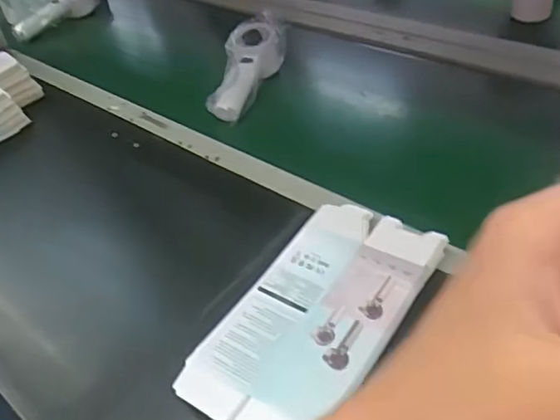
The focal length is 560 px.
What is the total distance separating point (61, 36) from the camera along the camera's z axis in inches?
39.30

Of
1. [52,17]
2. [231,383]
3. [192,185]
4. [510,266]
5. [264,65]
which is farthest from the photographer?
[52,17]

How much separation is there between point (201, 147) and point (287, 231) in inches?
7.14

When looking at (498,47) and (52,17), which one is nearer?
(498,47)

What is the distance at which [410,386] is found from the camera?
15.6 centimetres

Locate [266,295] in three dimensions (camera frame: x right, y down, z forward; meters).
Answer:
(-0.011, 0.070, 0.462)

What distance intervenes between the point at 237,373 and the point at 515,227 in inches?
12.03

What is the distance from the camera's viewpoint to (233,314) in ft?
1.500

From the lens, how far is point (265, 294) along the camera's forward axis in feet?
1.520

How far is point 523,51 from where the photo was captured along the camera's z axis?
711 mm

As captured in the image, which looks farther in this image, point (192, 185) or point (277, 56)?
point (277, 56)

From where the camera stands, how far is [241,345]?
0.432m

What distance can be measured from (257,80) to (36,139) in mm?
310

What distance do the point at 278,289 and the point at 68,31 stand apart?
2.501ft

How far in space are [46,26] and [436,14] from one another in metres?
0.670

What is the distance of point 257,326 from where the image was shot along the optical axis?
0.440 meters

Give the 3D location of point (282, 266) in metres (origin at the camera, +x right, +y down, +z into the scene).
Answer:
(0.002, 0.048, 0.479)

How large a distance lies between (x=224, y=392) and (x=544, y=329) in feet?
0.989

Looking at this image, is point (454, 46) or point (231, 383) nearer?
point (231, 383)

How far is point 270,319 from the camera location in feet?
1.452

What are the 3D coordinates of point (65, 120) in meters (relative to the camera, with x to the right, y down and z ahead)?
(-0.296, -0.123, 0.775)

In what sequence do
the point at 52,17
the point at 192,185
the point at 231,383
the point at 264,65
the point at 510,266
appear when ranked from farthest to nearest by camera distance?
the point at 52,17
the point at 264,65
the point at 192,185
the point at 231,383
the point at 510,266

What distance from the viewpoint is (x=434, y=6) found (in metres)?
0.987
